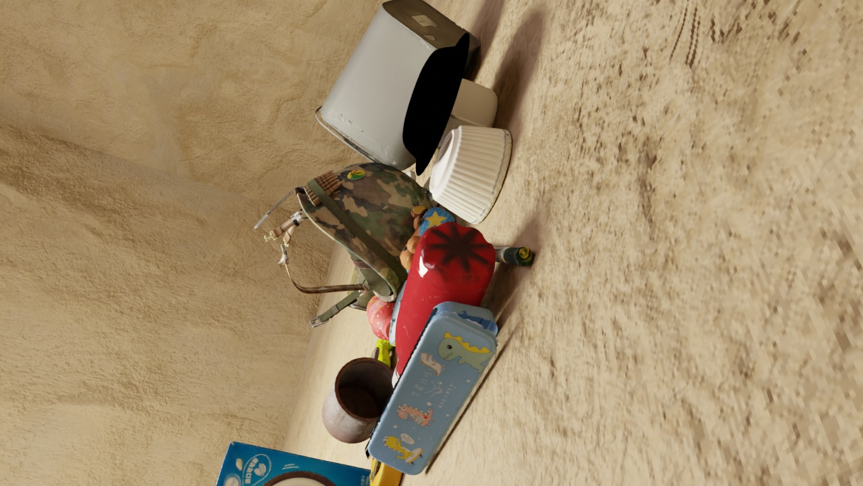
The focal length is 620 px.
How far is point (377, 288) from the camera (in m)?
0.988
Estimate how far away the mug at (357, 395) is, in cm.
86.7
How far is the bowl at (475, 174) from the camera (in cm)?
71.4
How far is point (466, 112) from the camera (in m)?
0.768
